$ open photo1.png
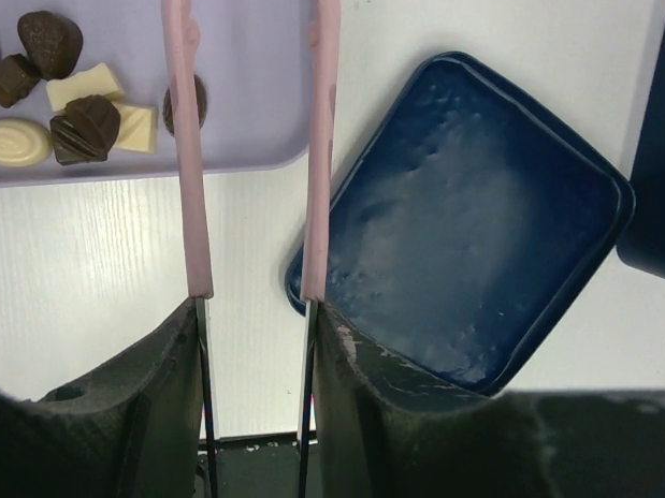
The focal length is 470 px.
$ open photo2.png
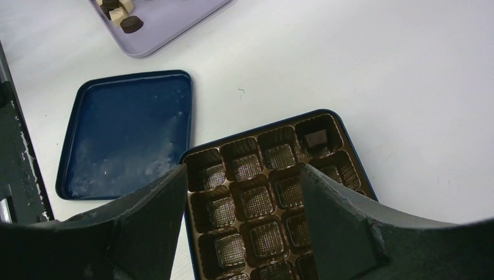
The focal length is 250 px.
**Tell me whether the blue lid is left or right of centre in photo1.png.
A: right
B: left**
A: right

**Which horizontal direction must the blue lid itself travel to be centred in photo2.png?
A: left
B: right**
B: right

